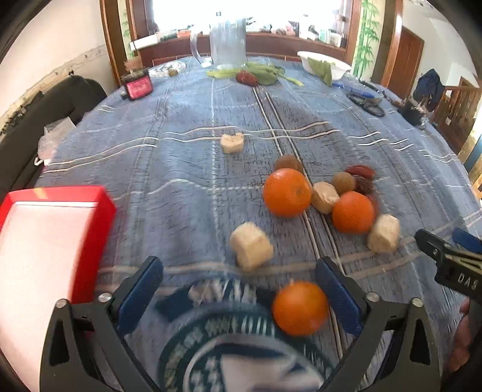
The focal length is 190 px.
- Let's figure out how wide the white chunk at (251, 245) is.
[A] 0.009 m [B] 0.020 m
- B
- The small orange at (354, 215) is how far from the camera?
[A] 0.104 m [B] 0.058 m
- A
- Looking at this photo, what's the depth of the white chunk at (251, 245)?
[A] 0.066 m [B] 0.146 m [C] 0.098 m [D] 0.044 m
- C
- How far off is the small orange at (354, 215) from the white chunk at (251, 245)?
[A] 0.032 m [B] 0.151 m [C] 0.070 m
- C
